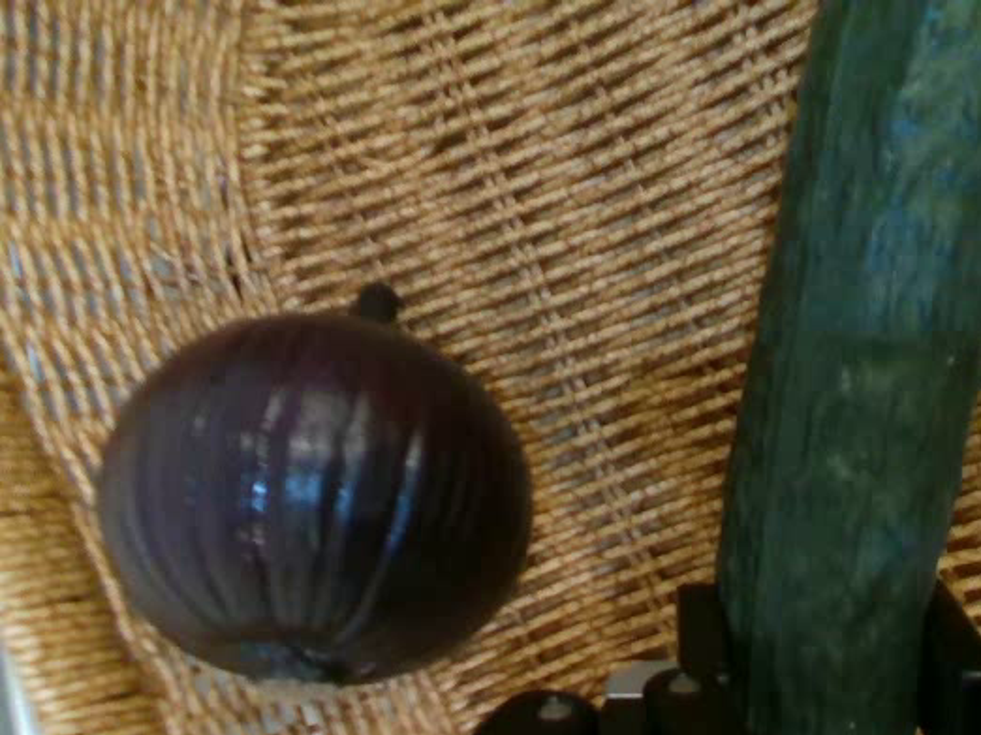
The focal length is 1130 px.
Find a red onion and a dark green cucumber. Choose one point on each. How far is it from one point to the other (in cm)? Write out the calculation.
Red onion: pixel (316, 493), depth ≈ 19.2 cm
Dark green cucumber: pixel (874, 376), depth ≈ 17.6 cm
Gap in the image plane ≈ 9.2 cm
Depth gap = 19.2 − 17.6 = 1.6 cm
Straight-line distance = √(gap in the image plane² + depth gap²) = √(9.2² + 1.6²) = 9.3 cm
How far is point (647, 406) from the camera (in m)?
0.24
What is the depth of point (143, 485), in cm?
19.7
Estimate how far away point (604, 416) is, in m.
0.25
